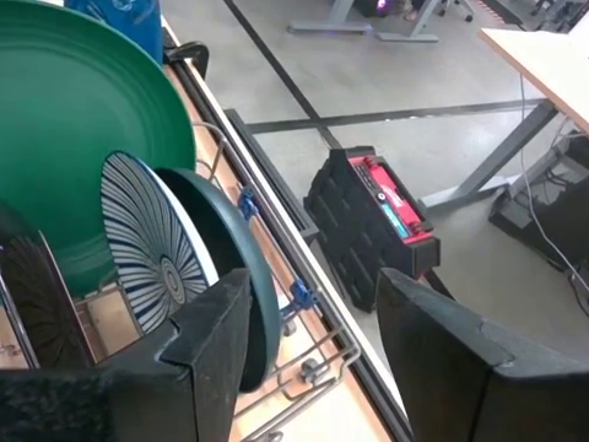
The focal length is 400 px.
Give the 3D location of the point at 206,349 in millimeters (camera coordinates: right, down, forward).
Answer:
(-14, 21, 65)

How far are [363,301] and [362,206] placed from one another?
1.140 feet

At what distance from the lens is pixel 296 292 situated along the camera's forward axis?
397 mm

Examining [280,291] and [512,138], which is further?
[512,138]

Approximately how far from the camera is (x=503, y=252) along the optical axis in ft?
6.56

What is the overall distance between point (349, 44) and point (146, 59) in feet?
9.16

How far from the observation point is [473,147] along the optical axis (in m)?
2.50

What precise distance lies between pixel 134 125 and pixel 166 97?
0.04m

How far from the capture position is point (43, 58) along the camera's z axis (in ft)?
1.00

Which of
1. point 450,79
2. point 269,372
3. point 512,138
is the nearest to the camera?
point 269,372

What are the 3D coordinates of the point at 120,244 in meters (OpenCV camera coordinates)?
(-0.153, 0.021, 0.350)

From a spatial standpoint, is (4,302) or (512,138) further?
(512,138)

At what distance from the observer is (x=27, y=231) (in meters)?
0.26

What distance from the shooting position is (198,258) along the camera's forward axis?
0.23 meters

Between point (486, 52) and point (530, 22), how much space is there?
1.28m

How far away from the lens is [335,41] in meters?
2.79

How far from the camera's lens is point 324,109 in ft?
7.34

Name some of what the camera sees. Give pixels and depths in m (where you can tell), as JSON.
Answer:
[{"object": "striped plate", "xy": [150, 259]}, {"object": "dark teal plate", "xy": [264, 298], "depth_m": 0.235}]
